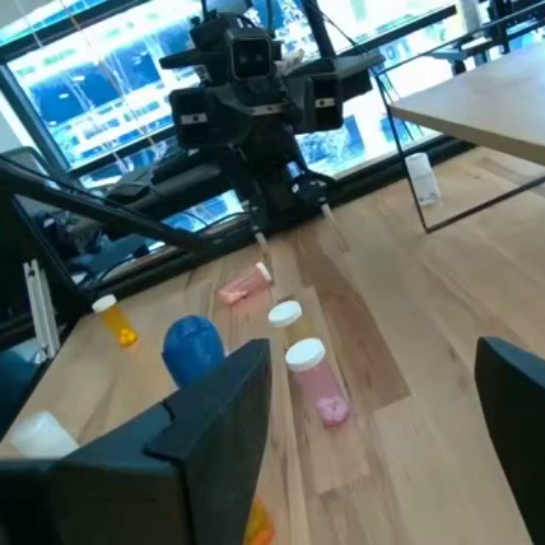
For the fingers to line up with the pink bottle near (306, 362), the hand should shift 1.2in to the left.
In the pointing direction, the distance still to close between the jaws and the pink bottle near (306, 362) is 7.2in.
